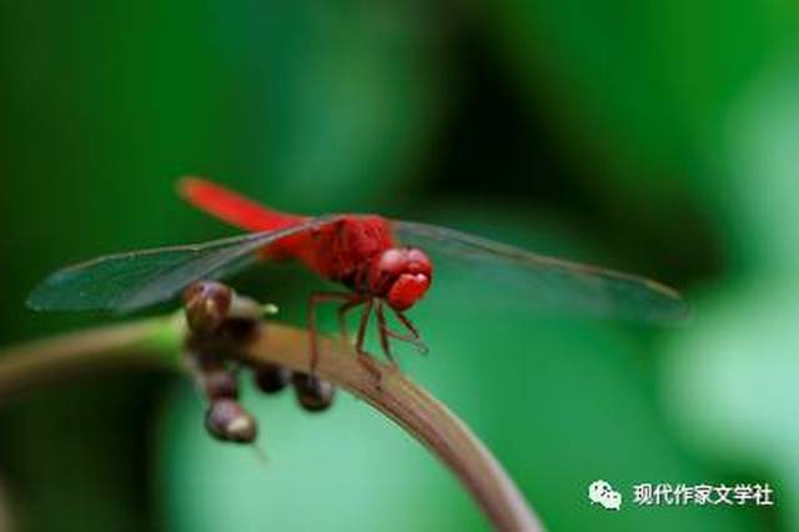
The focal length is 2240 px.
Based on the photo, the length of the red dragonfly is estimated at sixty-six millimetres.
